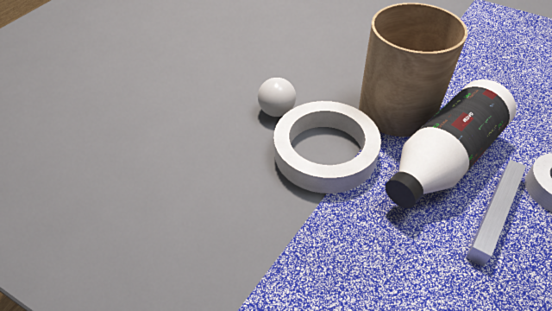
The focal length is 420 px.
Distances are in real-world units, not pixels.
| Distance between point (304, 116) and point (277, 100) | 34mm |
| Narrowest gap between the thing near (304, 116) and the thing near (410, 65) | 11mm |
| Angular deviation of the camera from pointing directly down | 42 deg |
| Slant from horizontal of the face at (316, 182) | 90 deg |
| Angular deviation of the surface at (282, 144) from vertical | 90 deg |
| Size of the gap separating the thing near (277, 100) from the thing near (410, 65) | 72mm |
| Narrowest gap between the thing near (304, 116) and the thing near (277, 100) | 9mm |
